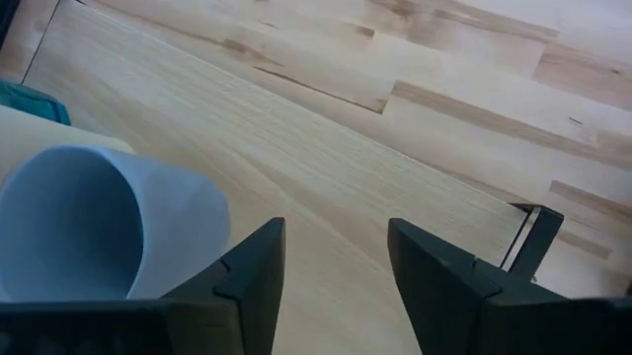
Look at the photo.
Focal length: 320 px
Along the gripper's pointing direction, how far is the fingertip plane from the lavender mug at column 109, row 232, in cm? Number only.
8.1
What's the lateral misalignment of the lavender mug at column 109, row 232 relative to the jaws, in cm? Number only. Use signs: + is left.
14.1
